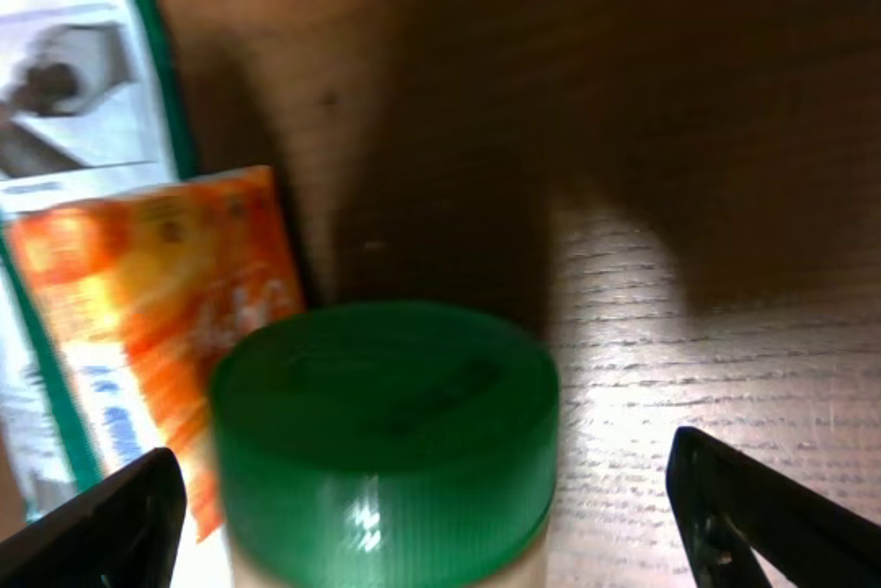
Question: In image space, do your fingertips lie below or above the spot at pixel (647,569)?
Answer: Above.

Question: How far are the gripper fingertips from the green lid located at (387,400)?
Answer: 1.8 cm.

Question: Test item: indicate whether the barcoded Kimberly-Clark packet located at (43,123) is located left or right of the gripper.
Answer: Left.

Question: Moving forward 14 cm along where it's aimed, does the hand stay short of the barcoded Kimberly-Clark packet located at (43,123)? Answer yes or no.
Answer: No.

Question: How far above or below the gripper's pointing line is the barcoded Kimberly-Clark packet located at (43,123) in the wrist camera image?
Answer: Up by 5.4 cm.

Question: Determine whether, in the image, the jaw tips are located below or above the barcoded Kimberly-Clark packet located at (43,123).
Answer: Below.

